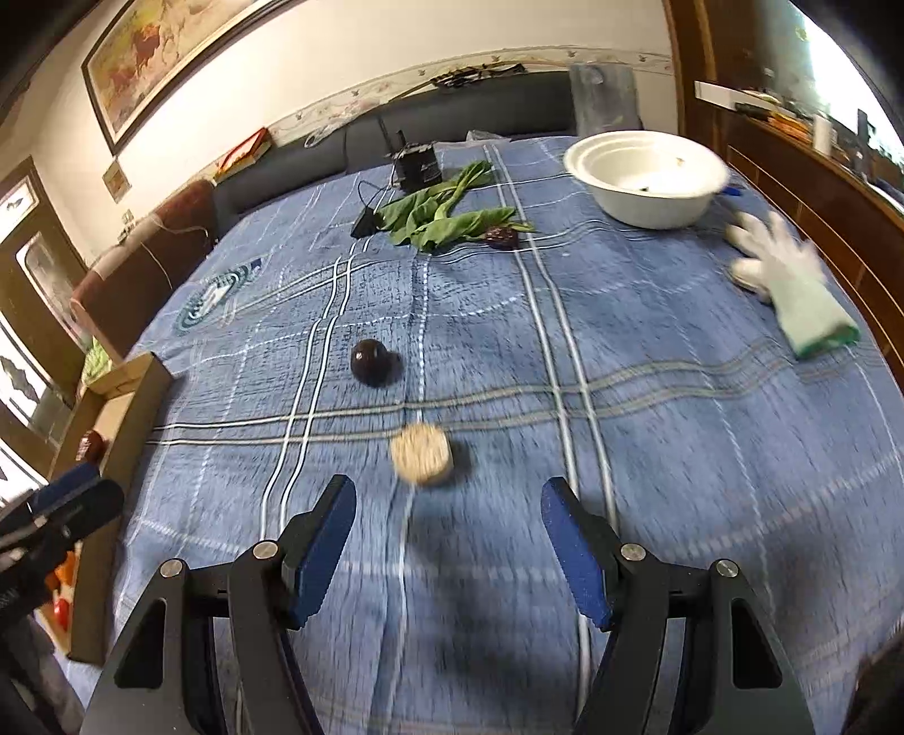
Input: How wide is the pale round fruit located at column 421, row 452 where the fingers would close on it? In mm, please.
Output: 27
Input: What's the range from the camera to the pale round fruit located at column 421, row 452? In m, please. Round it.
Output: 0.15
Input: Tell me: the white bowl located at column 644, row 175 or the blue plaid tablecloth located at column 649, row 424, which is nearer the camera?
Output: blue plaid tablecloth
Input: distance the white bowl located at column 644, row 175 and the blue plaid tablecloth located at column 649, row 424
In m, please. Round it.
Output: 0.28
